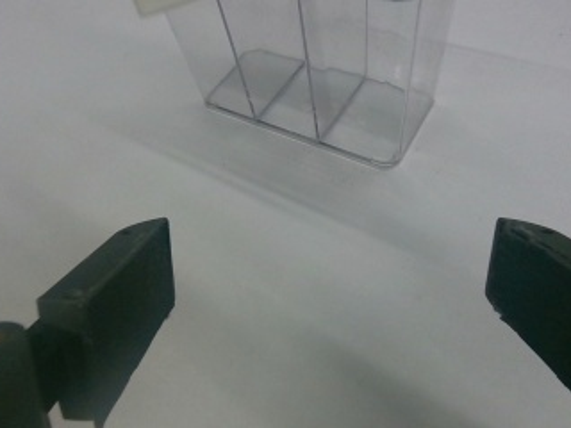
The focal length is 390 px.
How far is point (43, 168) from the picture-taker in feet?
0.759

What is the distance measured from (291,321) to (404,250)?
0.057 meters

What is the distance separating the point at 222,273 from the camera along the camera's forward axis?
17.5cm

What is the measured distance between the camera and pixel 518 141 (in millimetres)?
188

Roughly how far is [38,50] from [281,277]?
0.281 metres

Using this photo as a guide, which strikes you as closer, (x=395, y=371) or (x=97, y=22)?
(x=395, y=371)

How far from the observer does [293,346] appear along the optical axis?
15.3 cm

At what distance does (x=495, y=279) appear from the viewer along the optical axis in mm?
93

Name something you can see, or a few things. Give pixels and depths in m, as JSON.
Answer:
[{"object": "box", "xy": [318, 81], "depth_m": 0.167}]

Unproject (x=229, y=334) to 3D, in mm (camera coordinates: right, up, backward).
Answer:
(-23, -49, -160)

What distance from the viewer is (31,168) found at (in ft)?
0.764

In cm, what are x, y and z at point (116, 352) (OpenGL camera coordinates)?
(-3.1, -2.6, -7.3)

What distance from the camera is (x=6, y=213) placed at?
0.710ft

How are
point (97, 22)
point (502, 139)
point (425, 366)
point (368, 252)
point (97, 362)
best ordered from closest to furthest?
point (97, 362)
point (425, 366)
point (368, 252)
point (502, 139)
point (97, 22)

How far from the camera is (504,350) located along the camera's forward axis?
0.459ft

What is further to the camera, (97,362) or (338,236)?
(338,236)

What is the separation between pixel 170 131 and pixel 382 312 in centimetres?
15.9

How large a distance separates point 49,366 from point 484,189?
0.177 m
